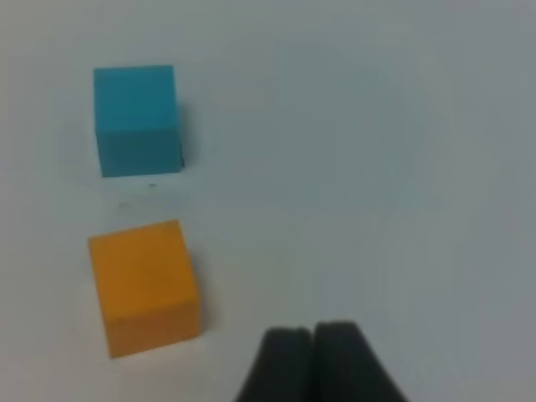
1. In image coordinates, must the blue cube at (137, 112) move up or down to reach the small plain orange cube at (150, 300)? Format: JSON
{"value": "down"}
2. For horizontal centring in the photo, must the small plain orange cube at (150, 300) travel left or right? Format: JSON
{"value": "right"}
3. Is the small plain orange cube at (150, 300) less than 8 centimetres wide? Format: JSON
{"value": true}
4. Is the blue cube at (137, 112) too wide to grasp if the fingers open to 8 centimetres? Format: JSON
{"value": false}
